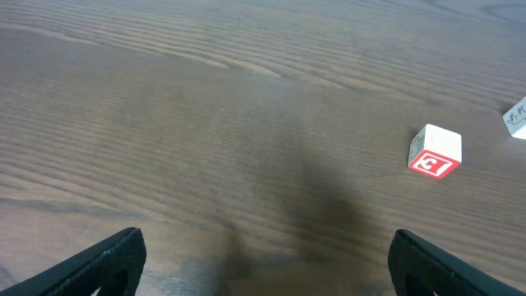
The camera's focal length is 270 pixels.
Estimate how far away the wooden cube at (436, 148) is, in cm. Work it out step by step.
Real size: about 4.2 cm
Edge pixels: (428, 175), (443, 129)
Size in the image = sqrt((443 - 428)^2 + (175 - 129)^2) = 48 px
Depth = focal length * real size / size in the image = 270 * 4.2 / 48 = 23.6 cm
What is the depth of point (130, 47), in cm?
31.3
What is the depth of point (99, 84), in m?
0.27
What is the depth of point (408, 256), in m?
0.08
